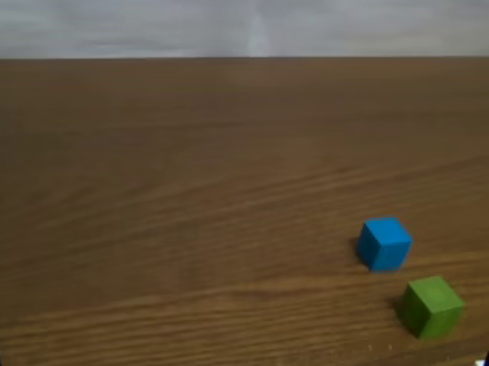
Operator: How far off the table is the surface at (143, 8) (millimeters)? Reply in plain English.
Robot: Relative to the table, the height of the surface at (143, 8) is 61 millimeters.
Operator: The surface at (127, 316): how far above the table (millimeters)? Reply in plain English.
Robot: Relative to the table, the height of the surface at (127, 316) is 0 millimeters.
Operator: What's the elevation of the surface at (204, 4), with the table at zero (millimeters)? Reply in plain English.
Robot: Relative to the table, the height of the surface at (204, 4) is 68 millimeters.
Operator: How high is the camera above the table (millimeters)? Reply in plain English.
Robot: The lens's height over the table is 252 millimeters.
